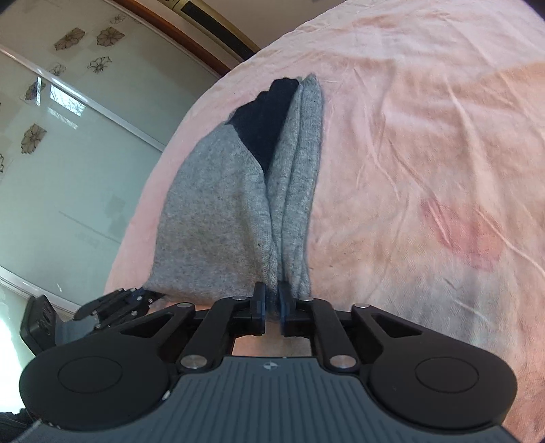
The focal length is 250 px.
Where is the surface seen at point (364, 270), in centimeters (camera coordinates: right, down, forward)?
(5.7, 2.5, 14.7)

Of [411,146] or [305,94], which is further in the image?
[305,94]

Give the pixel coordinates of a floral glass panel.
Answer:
(68, 143)

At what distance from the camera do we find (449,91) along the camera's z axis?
14.3 cm

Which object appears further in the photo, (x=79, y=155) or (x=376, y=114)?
(x=79, y=155)

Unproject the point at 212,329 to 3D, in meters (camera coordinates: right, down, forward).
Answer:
(-0.018, 0.031, 0.072)

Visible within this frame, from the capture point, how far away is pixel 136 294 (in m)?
0.27

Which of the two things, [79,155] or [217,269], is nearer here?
[217,269]

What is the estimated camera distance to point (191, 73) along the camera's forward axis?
1.26m

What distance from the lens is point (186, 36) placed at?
116.8cm

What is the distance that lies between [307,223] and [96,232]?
88.8 cm

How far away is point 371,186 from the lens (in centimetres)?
16.7

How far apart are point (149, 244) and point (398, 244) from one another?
45.7 cm

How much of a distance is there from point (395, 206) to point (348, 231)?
0.119 ft

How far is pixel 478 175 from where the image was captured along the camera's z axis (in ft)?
0.37

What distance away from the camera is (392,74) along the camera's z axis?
0.639ft

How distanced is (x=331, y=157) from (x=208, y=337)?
17.3 centimetres

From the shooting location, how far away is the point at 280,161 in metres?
0.20
